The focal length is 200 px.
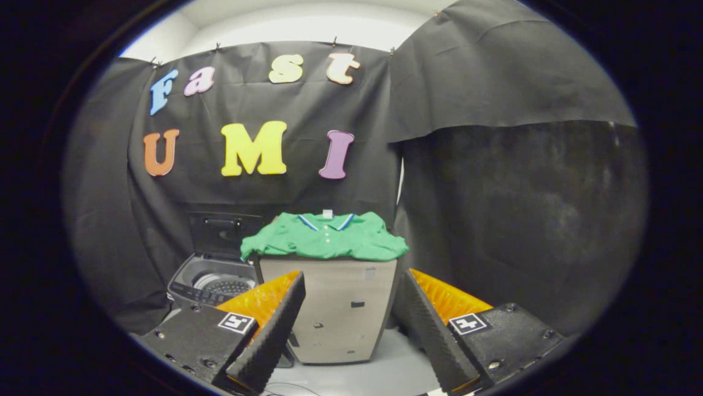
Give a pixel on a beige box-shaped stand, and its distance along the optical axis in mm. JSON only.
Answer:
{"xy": [334, 307], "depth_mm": 463}

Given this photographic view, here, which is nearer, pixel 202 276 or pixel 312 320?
pixel 312 320

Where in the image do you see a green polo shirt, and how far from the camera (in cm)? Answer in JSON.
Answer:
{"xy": [325, 237], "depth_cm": 51.1}

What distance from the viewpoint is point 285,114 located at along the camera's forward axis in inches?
35.64

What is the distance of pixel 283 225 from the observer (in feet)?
1.857

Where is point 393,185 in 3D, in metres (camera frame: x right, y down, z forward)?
(0.223, -0.077, 1.045)

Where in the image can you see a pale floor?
(383, 371)

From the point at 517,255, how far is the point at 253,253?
708 millimetres

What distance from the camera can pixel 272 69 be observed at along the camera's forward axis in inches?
31.74

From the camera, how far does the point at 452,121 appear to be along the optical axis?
20.79 inches

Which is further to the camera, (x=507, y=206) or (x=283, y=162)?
(x=283, y=162)

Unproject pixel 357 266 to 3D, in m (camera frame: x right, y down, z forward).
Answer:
(0.014, 0.188, 0.448)

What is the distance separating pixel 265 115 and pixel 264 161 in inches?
10.98

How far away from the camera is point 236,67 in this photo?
73.5 cm

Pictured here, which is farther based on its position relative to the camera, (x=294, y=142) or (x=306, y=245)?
(x=294, y=142)

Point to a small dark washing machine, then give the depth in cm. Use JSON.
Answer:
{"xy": [210, 281], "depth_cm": 61.1}

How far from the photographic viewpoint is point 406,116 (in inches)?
32.23

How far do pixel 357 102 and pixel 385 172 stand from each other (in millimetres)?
474

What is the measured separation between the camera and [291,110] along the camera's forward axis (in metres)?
0.908

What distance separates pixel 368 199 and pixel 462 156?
595 millimetres

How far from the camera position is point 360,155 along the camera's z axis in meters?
1.066
